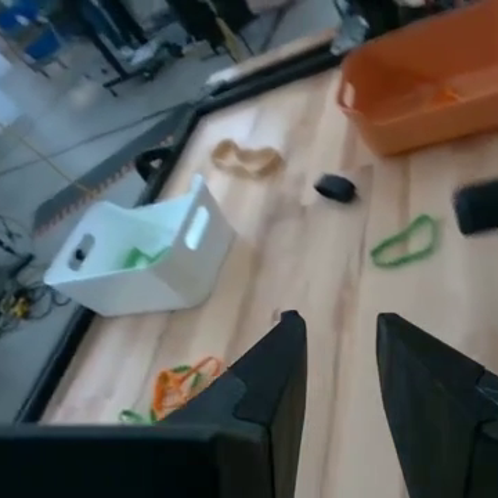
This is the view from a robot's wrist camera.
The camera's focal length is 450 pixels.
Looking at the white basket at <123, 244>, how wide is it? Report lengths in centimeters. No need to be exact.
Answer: approx. 22 cm
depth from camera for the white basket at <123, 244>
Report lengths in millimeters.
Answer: approx. 611 mm
